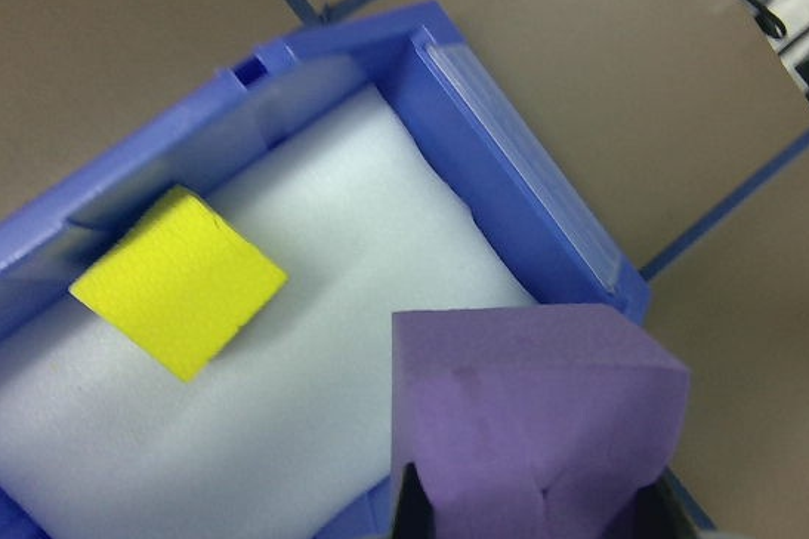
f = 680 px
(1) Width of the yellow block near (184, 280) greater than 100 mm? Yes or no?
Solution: No
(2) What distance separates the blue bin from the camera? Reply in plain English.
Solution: It's about 323 mm away.
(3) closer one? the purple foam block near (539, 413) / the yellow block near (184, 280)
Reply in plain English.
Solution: The purple foam block.
